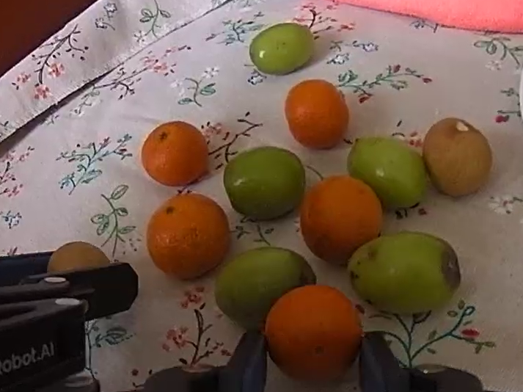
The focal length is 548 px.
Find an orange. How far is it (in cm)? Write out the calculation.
Pixel: (313, 330)
Edge pixels: (306, 286), (321, 380)
Size in pixels = sqrt((321 - 306)**2 + (380 - 286)**2) = 95 px
Actual size ~ 2.6 cm
Distance = focal length * actual size / size in pixels = 548 * 2.6 / 95 = 15.0 cm
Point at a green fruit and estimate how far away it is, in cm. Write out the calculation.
Pixel: (260, 280)
Edge pixels: (223, 313), (296, 251)
Size in pixels = sqrt((296 - 223)**2 + (313 - 251)**2) = 96 px
Actual size ~ 3.4 cm
Distance = focal length * actual size / size in pixels = 548 * 3.4 / 96 = 19.4 cm
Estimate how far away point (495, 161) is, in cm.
22.4
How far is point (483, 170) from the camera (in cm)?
20.3
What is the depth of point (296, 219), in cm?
22.9
